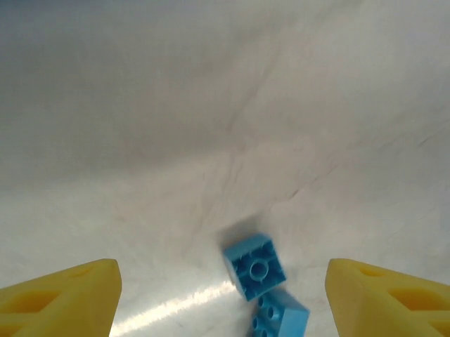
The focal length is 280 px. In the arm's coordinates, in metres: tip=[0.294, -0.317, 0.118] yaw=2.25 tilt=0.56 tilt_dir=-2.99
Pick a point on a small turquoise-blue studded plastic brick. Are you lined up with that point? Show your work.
Small turquoise-blue studded plastic brick: at (254, 265)
Spot straight below the gripper: (178, 225)
Offset right in the picture ~ 0.048 m
Offset up in the picture ~ -0.027 m
Picture right, in the arm's axes = (cos(yaw), sin(yaw)) = (cos(2.25), sin(2.25)) = (-0.628, 0.778)
Picture up, in the arm's axes = (-sin(yaw), cos(yaw)) = (-0.778, -0.628)
Move = offset right * picture right + offset up * picture up = 0.048 * (-0.628, 0.778) + (-0.027) * (-0.778, -0.628) = (-0.009, 0.054) m
Goal = tip + move = (0.294, -0.317) + (-0.009, 0.054) = (0.285, -0.263) m
Length of the move = sqrt((-0.009)**2 + 0.054**2) = 0.055 m
Lined up (within 0.02 m)? 0.055 >= 0.02, so no
